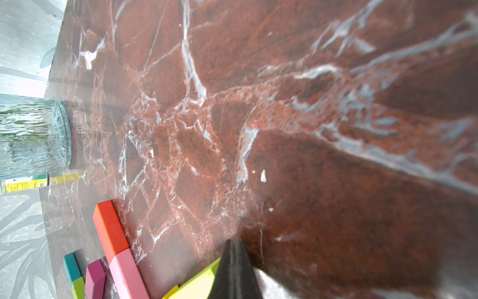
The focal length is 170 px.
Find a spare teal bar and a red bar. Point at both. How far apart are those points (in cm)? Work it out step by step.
Spare teal bar: pixel (71, 266), depth ≈ 33.4 cm
Red bar: pixel (109, 228), depth ≈ 18.6 cm
Difference across the image ≈ 23.0 cm
Depth difference = 33.4 − 18.6 = 14.8 cm
Distance = √(difference across the image² + depth difference²) = √(23.0² + 14.8²) = 27.4 cm
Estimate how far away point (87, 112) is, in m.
0.23
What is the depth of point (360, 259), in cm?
6.5
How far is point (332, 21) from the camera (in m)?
0.06
